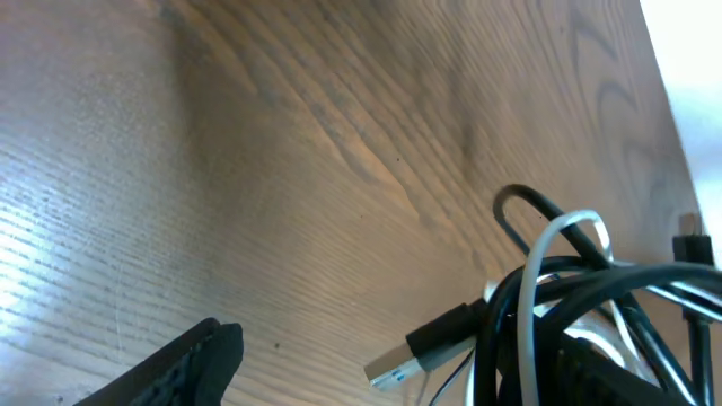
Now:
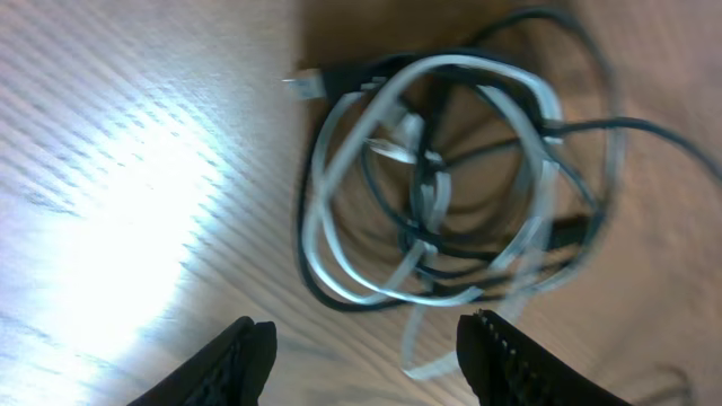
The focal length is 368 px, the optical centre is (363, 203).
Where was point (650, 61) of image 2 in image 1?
[376, 90]
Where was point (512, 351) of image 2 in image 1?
on the gripper
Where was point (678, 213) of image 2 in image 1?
[441, 198]
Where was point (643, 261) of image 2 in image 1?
[429, 240]
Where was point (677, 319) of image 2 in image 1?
[473, 280]
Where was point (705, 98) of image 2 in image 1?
[427, 112]
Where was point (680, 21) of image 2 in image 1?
[387, 61]
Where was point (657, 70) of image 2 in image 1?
[384, 96]
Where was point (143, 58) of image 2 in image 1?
out of view
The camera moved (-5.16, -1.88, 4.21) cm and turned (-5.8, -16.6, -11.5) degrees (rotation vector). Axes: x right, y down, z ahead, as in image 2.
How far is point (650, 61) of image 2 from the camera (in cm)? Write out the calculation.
In image 1: (376, 90)
Lens distortion: small
Without the rotation = (376, 90) rotated by (5.8, 16.6, 11.5) degrees = (519, 56)
Parallax in x = 519 - 650 = -131 px
Pixels from centre = 519 - 363 = 156 px
Depth = (focal length × move right - pixels from centre × move ahead) / parallax = (368 × (-5.16) - 156 × 4.21) / (-131) = (-1898.88 - 656.76) / (-131) = -2555.64 / (-131) = 19.5 cm
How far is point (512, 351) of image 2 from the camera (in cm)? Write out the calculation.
In image 1: it moves with the camera, so can't triangulate
Depth ≈ 7.2 cm
